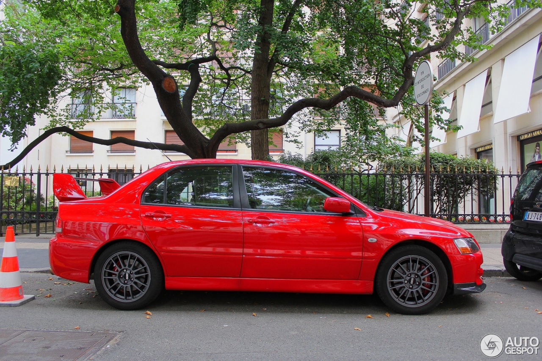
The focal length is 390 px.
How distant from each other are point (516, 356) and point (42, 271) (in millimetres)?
6610

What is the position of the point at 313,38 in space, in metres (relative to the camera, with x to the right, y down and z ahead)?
(1.36, -4.58, 12.45)

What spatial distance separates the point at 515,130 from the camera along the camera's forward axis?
46.5ft

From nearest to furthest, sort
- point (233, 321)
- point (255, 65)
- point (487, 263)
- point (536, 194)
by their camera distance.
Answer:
point (233, 321), point (536, 194), point (487, 263), point (255, 65)

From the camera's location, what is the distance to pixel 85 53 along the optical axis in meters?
11.7

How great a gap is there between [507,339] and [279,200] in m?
2.60

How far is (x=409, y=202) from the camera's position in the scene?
30.6 feet

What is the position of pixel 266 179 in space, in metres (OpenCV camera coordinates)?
(-0.06, -0.01, 4.64)

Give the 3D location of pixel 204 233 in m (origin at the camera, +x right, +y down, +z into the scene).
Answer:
(-0.74, 0.59, 4.32)

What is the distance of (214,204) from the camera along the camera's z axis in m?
4.47

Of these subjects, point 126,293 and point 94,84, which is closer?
point 126,293

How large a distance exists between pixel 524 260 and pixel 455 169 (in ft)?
13.1

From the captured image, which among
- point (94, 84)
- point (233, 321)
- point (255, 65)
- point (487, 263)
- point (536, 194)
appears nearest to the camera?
point (233, 321)

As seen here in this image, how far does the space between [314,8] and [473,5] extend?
13.2 feet

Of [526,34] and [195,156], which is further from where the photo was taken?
[526,34]

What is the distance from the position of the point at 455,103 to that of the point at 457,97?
0.72 metres

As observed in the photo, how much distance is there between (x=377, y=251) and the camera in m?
4.27

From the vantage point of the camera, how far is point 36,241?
365 inches

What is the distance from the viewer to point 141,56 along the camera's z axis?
7711 millimetres

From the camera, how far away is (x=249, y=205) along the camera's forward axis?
4.45m

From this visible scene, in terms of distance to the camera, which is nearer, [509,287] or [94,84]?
[509,287]

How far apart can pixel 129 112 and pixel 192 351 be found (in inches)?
534

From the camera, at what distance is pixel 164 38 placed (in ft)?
44.3
